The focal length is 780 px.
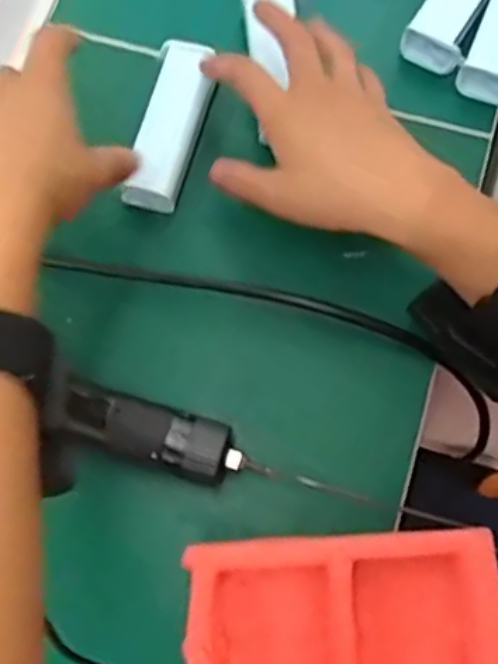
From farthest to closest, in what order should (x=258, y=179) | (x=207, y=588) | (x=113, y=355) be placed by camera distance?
(x=113, y=355) → (x=258, y=179) → (x=207, y=588)

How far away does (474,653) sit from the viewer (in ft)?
1.214

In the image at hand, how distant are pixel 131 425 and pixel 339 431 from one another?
0.143m

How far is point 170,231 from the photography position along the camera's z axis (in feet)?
1.538

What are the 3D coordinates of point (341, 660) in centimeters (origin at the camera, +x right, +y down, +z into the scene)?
(4.3, 15.5, 37.1)

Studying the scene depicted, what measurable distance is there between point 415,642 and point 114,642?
15.3 centimetres

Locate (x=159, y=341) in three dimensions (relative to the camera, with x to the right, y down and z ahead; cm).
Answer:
(-5.4, 0.5, 47.3)

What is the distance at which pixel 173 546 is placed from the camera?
0.433 metres

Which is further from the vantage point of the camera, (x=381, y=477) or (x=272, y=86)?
(x=381, y=477)

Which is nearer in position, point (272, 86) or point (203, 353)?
point (272, 86)

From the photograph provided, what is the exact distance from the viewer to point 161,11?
25.33 inches

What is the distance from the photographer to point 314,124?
0.405m

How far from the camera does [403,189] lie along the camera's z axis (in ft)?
1.218

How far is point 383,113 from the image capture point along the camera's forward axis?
40.9 cm

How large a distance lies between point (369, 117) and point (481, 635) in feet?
0.846

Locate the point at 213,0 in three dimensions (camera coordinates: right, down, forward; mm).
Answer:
(-29, -266, 626)

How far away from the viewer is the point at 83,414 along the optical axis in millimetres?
417

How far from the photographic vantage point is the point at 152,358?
47.2 cm

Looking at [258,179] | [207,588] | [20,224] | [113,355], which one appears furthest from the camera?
[113,355]

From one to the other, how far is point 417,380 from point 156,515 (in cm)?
17.5

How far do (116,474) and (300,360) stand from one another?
0.431 ft

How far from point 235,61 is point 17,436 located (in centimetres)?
26.8

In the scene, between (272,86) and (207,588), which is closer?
(207,588)
